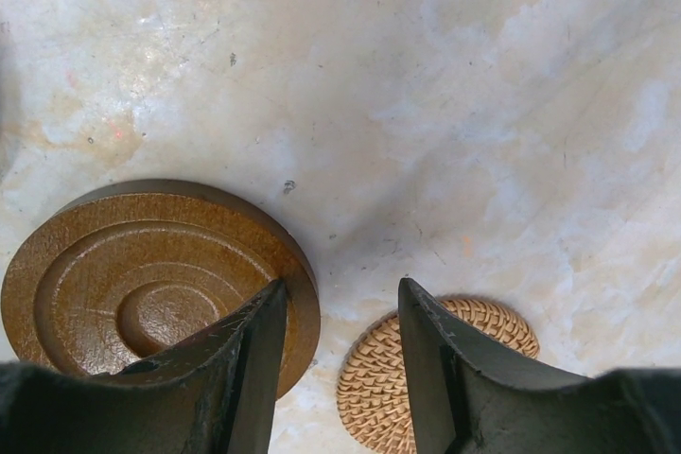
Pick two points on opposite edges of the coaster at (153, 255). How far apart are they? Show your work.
Real size ≈ 10.3 cm
Edge pixels: (8, 266), (317, 297)
Size in the image = √((317 - 8)² + (297 - 266)²) = 311 px
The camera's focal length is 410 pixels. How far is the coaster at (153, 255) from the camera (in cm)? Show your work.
Depth = focal length × real size / size in the image = 410 × 10.3 / 311 = 13.6 cm
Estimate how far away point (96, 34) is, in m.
0.115
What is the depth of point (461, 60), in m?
0.133
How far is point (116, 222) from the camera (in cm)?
13.0
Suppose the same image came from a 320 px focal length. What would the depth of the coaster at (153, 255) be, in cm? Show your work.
Depth = focal length × real size / size in the image = 320 × 10.3 / 311 = 10.6 cm
